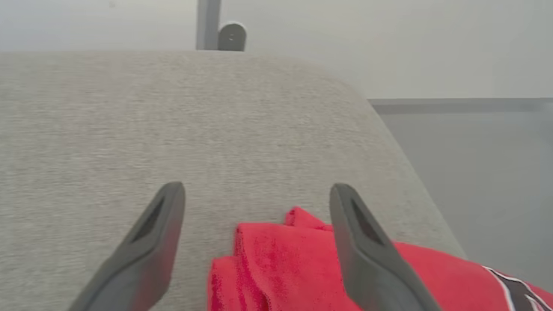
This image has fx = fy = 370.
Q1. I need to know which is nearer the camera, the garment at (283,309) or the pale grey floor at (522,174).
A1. The garment

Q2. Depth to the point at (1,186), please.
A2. 20.7cm

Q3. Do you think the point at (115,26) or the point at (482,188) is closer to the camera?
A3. The point at (115,26)

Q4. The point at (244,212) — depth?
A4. 23.6cm

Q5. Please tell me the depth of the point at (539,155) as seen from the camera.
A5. 82.7cm

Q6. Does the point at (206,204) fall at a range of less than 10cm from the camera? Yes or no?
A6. No

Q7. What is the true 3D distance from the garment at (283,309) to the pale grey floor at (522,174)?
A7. 79.6cm

